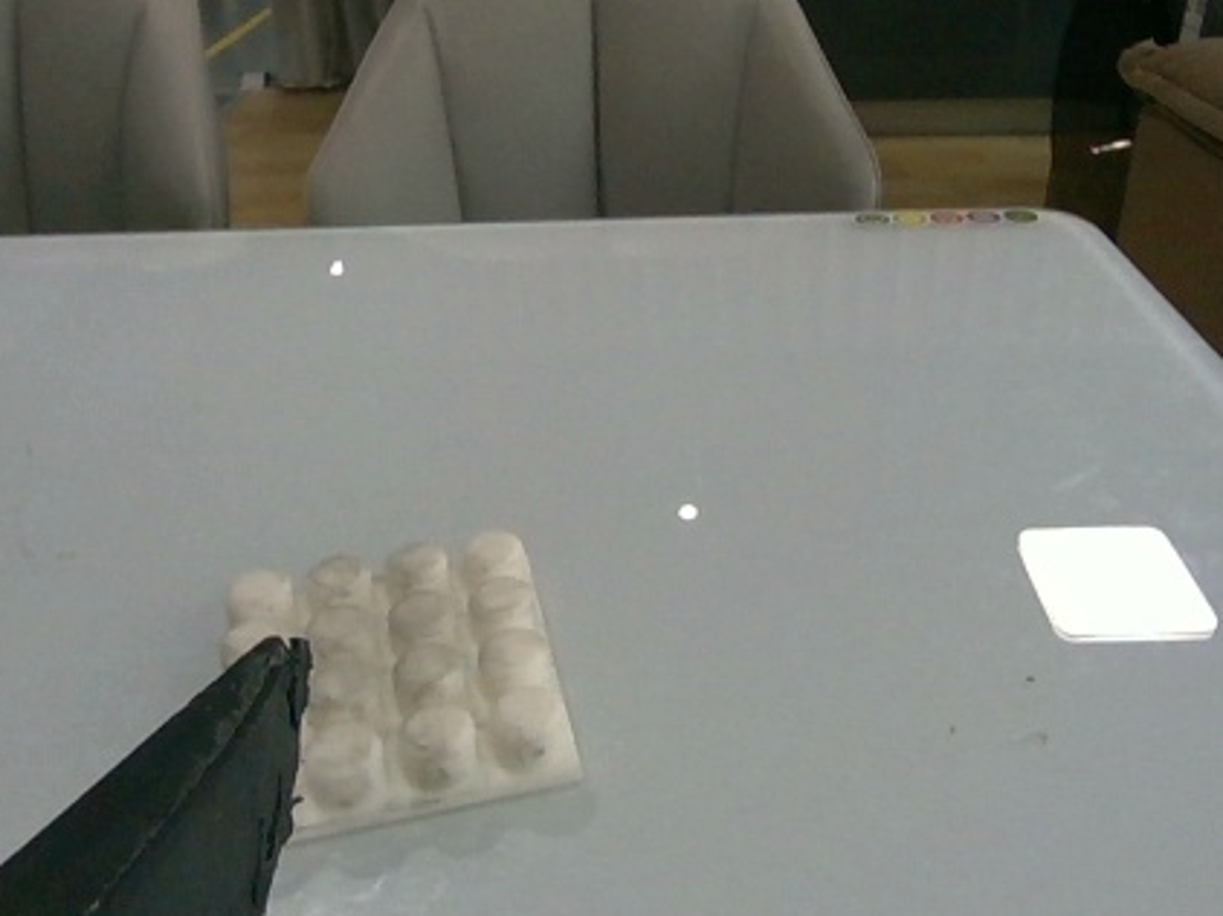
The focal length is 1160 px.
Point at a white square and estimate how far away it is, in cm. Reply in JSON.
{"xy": [1111, 584], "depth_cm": 51.6}
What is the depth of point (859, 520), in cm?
55.9
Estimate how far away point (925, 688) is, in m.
0.461
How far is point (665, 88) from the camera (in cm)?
101.3
